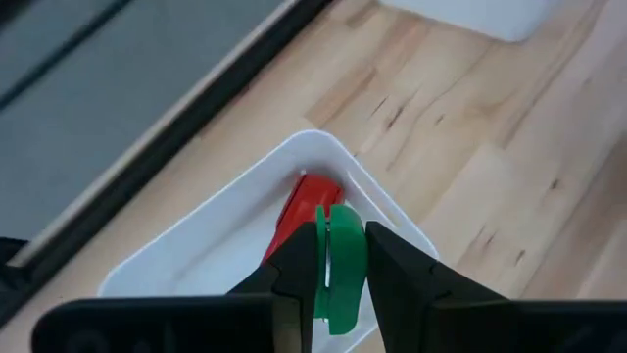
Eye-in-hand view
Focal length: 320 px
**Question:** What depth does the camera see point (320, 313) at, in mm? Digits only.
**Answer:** 97

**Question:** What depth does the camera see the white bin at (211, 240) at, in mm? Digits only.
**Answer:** 265

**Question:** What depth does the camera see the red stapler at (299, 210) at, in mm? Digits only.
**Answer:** 241

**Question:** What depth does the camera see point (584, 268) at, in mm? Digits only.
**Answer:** 262

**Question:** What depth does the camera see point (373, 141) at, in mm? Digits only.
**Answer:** 310

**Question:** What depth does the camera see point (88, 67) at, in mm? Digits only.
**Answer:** 1277

